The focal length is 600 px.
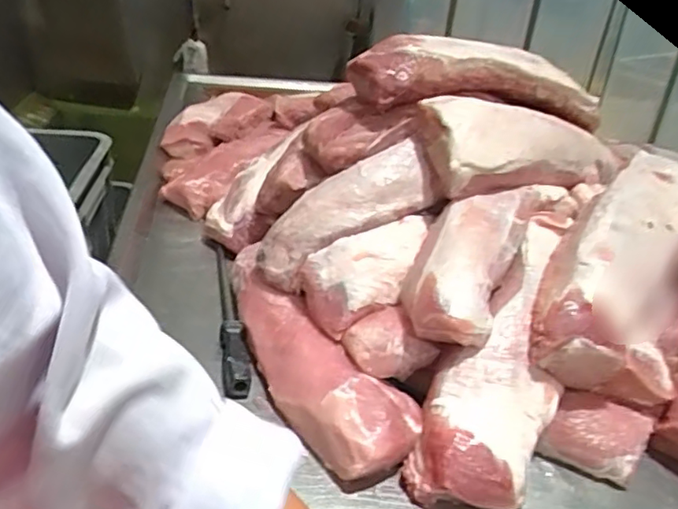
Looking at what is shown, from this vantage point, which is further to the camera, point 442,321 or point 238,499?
point 442,321

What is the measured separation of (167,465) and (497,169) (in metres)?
0.628

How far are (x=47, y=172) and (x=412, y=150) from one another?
0.618 m

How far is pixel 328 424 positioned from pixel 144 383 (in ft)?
1.161

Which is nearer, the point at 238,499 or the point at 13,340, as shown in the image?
the point at 13,340

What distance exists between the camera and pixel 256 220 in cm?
102.0

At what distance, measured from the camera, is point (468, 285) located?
710mm

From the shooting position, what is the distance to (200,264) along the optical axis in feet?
3.295

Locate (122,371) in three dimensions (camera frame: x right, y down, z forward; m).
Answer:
(-0.115, 0.062, 0.322)

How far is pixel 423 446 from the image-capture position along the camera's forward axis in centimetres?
64.2

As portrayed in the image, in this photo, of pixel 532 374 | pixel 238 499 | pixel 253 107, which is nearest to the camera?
pixel 238 499

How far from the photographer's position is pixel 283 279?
32.47 inches

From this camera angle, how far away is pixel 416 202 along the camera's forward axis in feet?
2.774

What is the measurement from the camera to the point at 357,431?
2.085ft

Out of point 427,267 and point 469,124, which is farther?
point 469,124

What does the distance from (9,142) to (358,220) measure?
0.555m

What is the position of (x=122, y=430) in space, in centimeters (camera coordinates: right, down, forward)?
(-11.4, 9.2, 31.7)

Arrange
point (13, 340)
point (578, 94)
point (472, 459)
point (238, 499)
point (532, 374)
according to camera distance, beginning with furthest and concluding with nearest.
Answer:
point (578, 94) → point (532, 374) → point (472, 459) → point (238, 499) → point (13, 340)

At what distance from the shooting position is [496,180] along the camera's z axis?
2.707 ft

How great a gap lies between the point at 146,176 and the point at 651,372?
104.9 centimetres

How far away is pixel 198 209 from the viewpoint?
3.681 feet

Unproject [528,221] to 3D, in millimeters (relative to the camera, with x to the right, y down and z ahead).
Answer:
(260, -45, 827)

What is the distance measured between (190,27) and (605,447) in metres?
2.265
